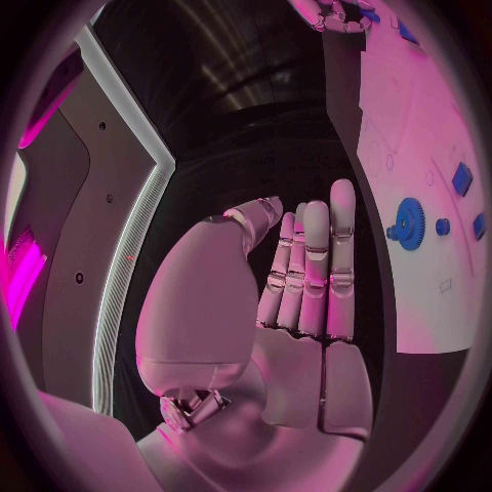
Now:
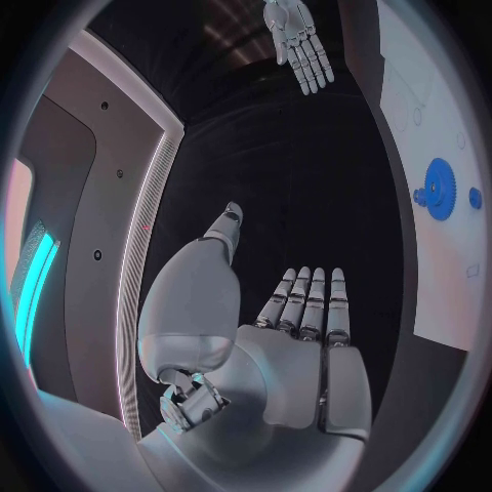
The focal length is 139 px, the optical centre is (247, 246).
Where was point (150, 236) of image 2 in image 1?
[133, 267]
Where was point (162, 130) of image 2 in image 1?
[154, 163]
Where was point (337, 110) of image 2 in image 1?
[319, 155]
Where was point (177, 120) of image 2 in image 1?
[170, 155]
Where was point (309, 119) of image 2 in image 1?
[293, 165]
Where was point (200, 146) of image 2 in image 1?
[189, 183]
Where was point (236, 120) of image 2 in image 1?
[225, 162]
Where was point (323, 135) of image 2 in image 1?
[306, 180]
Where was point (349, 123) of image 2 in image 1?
[329, 168]
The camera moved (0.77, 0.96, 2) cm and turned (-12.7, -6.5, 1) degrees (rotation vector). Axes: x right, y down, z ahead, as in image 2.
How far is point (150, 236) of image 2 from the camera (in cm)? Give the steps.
In image 1: (133, 267)
Lens distortion: too large to triangulate
Depth ≈ 136.9 cm
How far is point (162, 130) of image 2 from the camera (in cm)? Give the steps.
In image 1: (154, 163)
Lens distortion: too large to triangulate
Depth ≈ 138.3 cm
